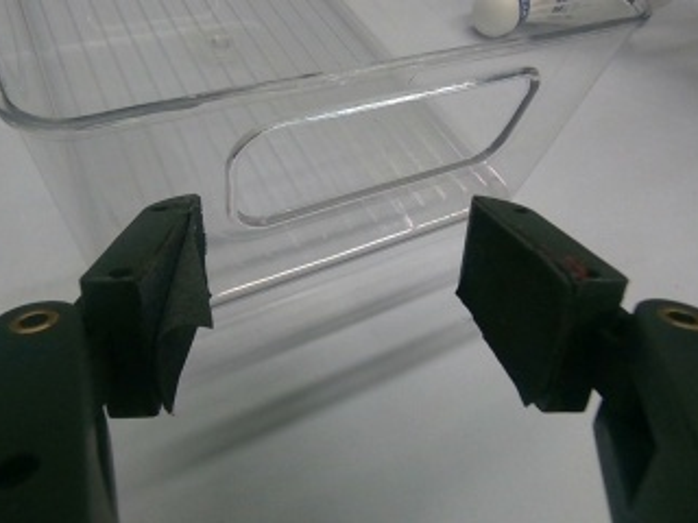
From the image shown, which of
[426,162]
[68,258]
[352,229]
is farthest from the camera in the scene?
[426,162]

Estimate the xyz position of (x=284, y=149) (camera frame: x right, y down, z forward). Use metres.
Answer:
(-0.025, -0.044, 0.183)

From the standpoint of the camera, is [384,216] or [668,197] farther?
[668,197]

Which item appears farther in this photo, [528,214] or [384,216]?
[384,216]

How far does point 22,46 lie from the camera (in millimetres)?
187

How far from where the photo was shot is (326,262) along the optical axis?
158mm

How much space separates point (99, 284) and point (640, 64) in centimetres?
31.1

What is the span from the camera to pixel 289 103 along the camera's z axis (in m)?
0.090

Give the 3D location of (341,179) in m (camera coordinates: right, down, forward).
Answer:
(-0.003, -0.031, 0.180)

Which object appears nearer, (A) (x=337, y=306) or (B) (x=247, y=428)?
(B) (x=247, y=428)

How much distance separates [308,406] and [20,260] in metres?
0.098

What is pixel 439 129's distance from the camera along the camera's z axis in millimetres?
209

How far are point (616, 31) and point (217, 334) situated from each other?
13.5cm

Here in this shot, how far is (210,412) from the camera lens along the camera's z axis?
0.125 metres

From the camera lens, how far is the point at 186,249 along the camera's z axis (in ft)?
0.289

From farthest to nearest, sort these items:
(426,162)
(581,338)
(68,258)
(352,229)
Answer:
(426,162) > (352,229) > (68,258) > (581,338)

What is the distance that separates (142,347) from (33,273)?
0.295ft

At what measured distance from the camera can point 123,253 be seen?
7.5 cm

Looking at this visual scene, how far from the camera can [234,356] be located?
0.442 feet

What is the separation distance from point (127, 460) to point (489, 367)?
4.21 inches

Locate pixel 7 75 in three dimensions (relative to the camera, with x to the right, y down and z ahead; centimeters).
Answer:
(-13.6, -7.4, 17.6)

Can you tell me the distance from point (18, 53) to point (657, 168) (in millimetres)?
283

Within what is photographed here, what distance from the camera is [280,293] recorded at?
14.9cm
